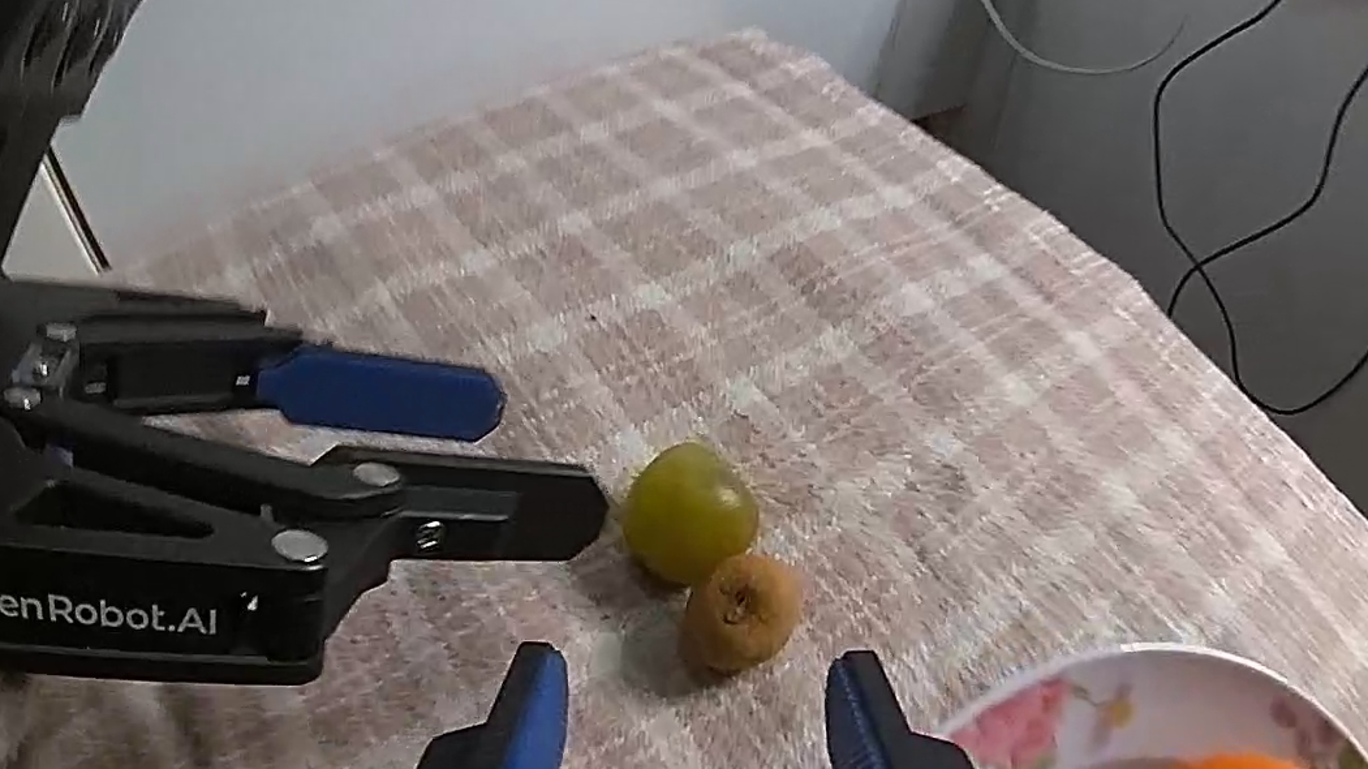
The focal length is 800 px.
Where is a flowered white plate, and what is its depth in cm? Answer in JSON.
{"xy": [1076, 734], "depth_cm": 15.6}
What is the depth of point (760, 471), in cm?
22.4
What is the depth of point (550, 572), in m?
0.20
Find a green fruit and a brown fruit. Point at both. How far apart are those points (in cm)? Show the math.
Green fruit: pixel (693, 516), depth: about 18.9 cm
Brown fruit: pixel (744, 610), depth: about 17.7 cm
Difference across the image: about 2.3 cm
Depth difference = 18.9 - 17.7 = 1.2 cm
Straight-line distance = sqrt(difference across the image^2 + depth difference^2) = sqrt(2.3^2 + 1.2^2) = 2.6 cm
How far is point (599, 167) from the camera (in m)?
0.30
